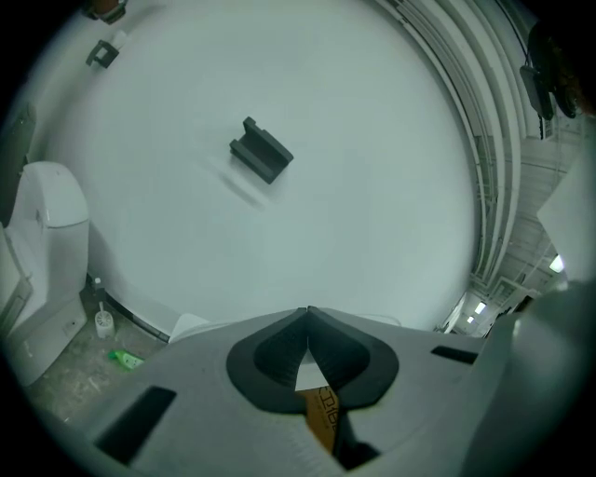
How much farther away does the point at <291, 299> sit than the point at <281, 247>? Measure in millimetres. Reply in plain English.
The distance from the camera to the point at <291, 299> minus the distance to the point at <281, 247> comes out to 91 millimetres.
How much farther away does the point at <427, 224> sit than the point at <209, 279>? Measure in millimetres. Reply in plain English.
The distance from the camera to the point at <427, 224> minus the distance to the point at <209, 279> comes out to 274 millimetres.
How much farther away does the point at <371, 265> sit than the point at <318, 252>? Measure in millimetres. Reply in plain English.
The distance from the camera to the point at <371, 265> minus the distance to the point at <318, 252> comes out to 118 millimetres.
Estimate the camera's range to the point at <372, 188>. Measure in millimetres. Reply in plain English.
From the lens, the point at <372, 188> is about 547 millimetres away.
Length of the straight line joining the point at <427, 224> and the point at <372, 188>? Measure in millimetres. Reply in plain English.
The direct distance between the point at <427, 224> and the point at <372, 188> works out to 578 millimetres.
